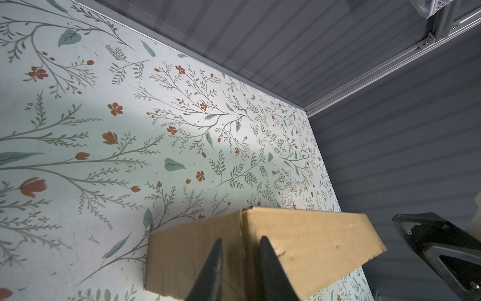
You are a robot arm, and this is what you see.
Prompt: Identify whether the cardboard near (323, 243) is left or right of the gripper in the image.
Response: right

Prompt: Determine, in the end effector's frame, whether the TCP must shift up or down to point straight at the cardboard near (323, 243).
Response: down

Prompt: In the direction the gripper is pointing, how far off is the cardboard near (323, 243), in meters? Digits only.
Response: 0.034

